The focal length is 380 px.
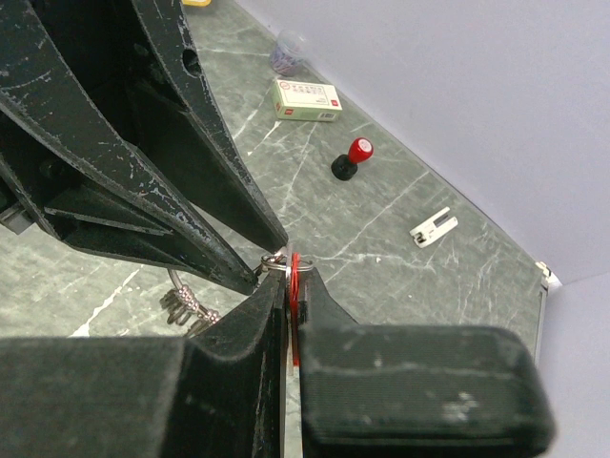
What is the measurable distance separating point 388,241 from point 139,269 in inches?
14.80

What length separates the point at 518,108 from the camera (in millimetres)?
609

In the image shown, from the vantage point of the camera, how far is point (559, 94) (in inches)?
22.35

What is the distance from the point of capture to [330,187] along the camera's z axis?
61.1 centimetres

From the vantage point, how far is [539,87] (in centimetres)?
57.3

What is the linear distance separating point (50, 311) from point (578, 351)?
804mm

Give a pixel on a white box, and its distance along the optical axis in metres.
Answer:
[307, 99], 0.619 metres

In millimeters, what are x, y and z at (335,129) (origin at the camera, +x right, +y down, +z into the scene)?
(41, -174, 672)

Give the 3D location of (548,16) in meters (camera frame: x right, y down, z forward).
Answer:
(0.325, -0.288, 0.510)

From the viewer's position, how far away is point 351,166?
0.608 meters

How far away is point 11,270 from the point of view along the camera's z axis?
1.236 feet

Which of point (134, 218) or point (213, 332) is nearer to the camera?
point (213, 332)

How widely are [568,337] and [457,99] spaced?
1.594 feet

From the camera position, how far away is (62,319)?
14.90 inches

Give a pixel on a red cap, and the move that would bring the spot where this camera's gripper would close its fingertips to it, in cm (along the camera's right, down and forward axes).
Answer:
[351, 158], offset (6.5, -12.4, 44.5)

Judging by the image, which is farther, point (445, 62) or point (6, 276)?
point (445, 62)

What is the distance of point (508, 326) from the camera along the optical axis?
26.09 inches

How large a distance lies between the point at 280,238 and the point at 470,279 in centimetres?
59.6

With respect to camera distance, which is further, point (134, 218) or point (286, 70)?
point (286, 70)
